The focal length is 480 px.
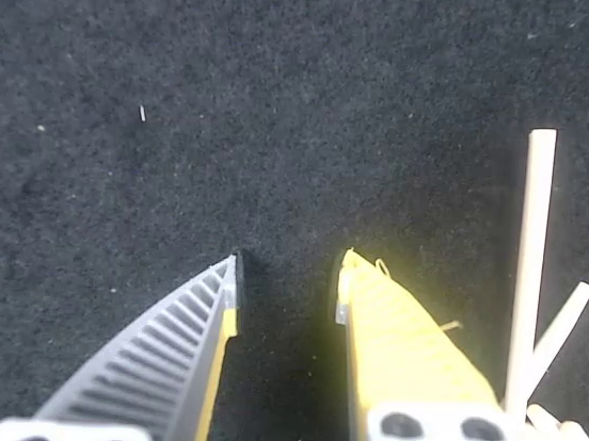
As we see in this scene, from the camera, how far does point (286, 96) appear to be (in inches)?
5.30

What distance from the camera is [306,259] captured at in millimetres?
143

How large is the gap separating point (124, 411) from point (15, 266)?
80 millimetres

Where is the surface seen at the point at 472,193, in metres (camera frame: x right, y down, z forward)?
(0.052, -0.008, 0.144)

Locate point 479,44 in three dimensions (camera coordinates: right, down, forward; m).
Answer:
(0.053, -0.050, 0.137)

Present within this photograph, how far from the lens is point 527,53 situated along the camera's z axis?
0.14 meters

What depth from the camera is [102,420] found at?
2.87 inches

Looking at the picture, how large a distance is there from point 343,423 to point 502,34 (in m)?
0.12

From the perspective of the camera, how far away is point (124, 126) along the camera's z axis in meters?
0.13

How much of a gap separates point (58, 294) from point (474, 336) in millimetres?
123

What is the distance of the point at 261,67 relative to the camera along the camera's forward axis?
133mm

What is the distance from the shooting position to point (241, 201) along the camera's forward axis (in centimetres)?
13.8

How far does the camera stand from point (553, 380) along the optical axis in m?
0.16

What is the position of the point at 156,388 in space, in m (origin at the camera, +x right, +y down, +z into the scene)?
(-0.022, 0.027, 0.079)

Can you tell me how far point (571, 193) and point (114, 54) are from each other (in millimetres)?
137

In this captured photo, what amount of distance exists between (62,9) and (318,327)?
4.41 inches

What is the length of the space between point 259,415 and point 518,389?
0.260 feet

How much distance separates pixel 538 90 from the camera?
0.14 m
